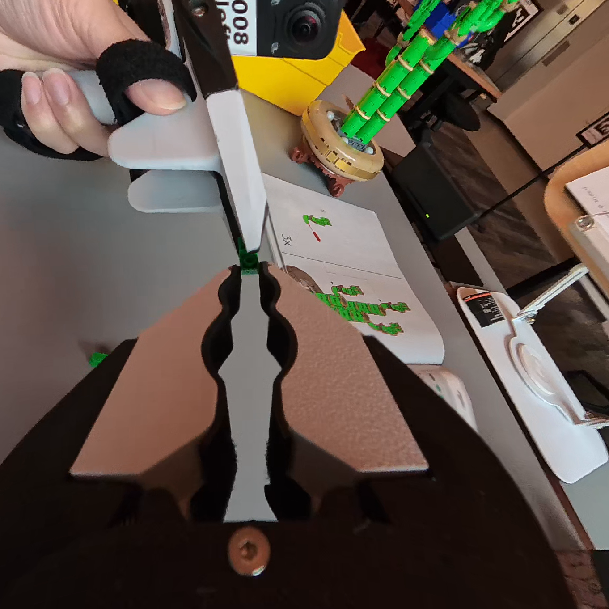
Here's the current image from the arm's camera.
* **how much farther the surface at x=385, y=152 is than the surface at x=257, y=434:** 0.377 m.
* **depth gap the surface at x=532, y=220 vs the surface at x=94, y=390:** 4.514 m.
* **Distance (the surface at x=347, y=447, the surface at x=257, y=434):** 0.152 m.
* **depth to the surface at x=346, y=128:** 0.377 m.
* **greater camera distance (the surface at x=347, y=447, the surface at x=298, y=337):** The surface at x=298, y=337.
* **the surface at x=94, y=390 / the surface at x=298, y=337 distance:** 0.051 m.
